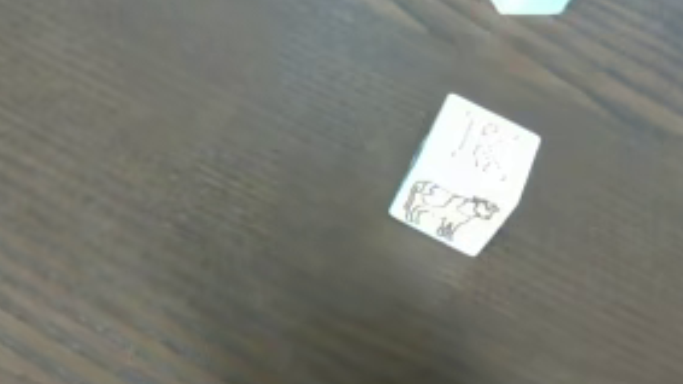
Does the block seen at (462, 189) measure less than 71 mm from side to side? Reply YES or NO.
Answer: YES.
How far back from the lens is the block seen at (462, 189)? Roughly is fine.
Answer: Approximately 219 mm.
